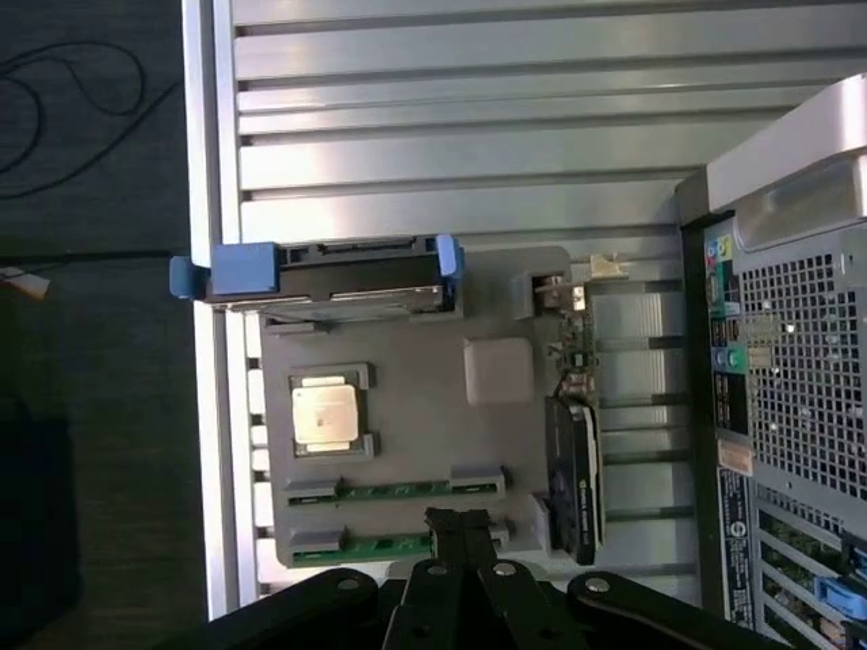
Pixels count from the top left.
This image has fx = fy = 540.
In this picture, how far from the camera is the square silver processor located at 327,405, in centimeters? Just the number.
35.5

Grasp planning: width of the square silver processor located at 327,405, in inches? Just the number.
1.7

